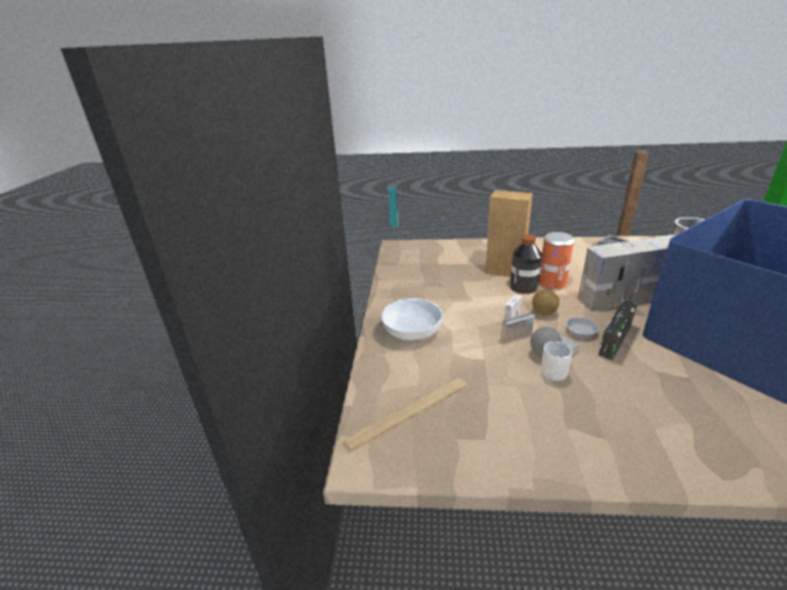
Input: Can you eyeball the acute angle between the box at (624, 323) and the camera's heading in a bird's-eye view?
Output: 39 deg.
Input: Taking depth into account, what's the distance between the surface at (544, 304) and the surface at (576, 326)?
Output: 3.0 inches.
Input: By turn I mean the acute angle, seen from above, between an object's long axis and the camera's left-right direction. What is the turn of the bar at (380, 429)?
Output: 35 deg.
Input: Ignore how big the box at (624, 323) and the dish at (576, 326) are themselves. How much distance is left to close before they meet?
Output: 0.8 inches.
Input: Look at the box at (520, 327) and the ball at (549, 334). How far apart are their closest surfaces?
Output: 1.3 inches.
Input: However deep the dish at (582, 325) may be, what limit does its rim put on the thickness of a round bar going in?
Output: 2.2 inches.
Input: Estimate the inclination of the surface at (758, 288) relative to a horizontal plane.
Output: 90 deg.
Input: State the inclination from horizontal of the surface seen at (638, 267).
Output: 90 deg.
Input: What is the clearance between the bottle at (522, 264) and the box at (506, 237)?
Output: 0.5 inches.
